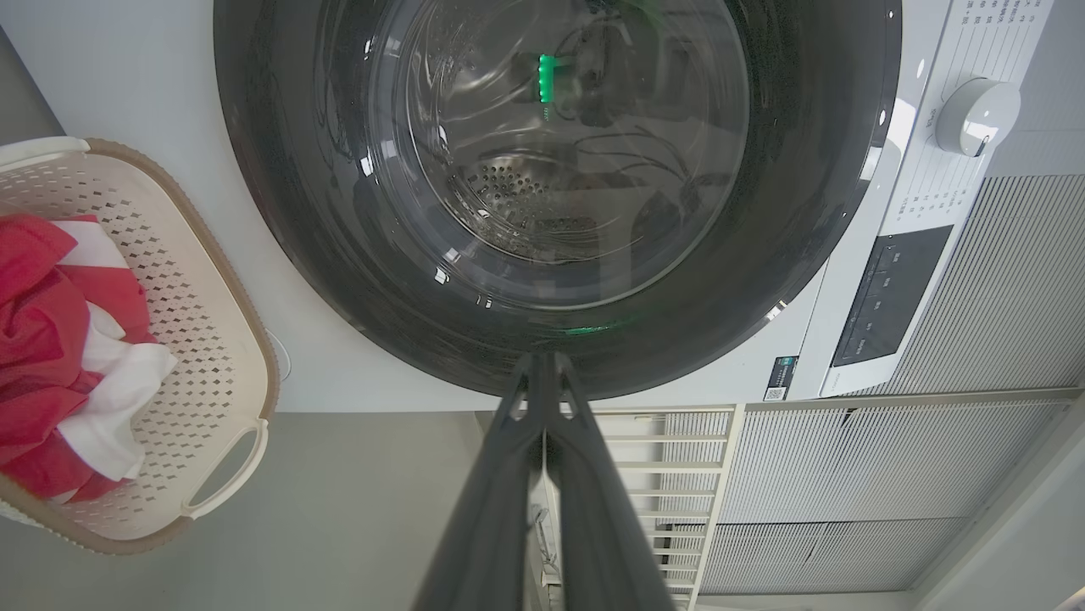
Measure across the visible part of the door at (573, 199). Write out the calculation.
True span ≈ 45.4 cm
Endpoints: (254, 199), (848, 199)
Apparent span = 848 - 254 = 594 px
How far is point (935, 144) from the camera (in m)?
0.299
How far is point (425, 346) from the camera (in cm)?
38.6
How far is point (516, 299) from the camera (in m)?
0.397
